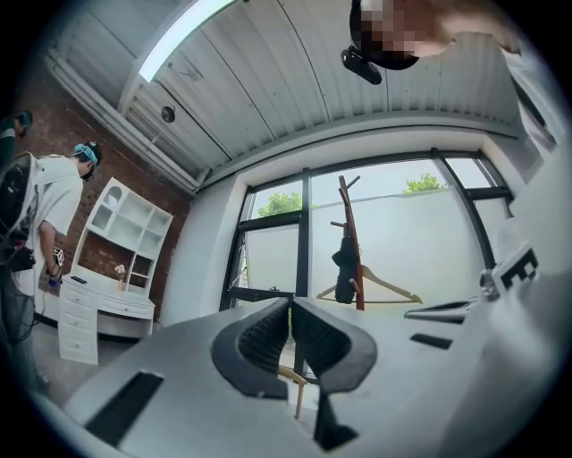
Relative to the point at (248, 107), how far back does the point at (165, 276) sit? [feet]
Approximately 1.2 feet

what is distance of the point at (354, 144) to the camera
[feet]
Approximately 3.9 feet

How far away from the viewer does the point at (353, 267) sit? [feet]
Approximately 1.5 feet

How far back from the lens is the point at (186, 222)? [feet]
Approximately 6.2 feet

